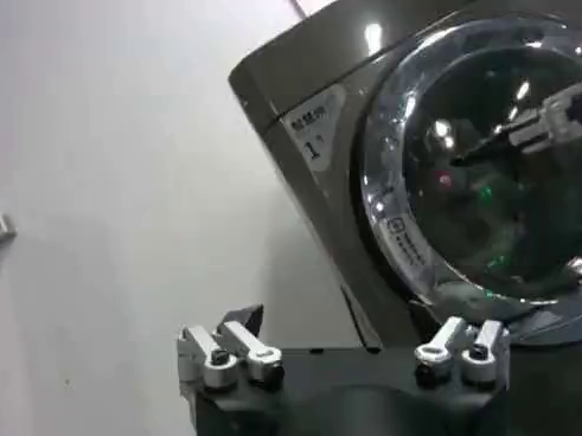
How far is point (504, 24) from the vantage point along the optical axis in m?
0.631

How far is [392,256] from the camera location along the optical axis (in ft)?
1.978

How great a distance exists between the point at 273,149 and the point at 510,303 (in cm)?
46.5

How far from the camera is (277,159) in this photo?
0.703 meters

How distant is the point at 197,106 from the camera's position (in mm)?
1521

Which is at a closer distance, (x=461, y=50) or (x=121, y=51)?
(x=461, y=50)

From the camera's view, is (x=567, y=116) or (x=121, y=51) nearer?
(x=567, y=116)

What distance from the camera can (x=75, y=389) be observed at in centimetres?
151.3

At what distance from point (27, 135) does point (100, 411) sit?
1.102 meters

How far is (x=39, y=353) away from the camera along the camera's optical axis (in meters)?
1.538

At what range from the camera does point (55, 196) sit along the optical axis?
158.1 cm

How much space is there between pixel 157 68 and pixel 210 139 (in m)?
0.364

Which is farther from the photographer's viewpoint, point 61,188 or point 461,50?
point 61,188

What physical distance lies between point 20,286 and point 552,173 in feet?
5.860

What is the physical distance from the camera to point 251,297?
1.424 meters

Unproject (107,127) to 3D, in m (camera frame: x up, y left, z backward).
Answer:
(0.353, 0.711, -1.569)

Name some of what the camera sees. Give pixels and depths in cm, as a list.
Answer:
- dryer door [533, 212]: 63.5 cm

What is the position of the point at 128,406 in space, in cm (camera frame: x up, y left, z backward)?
(-70.0, 59.8, -148.5)
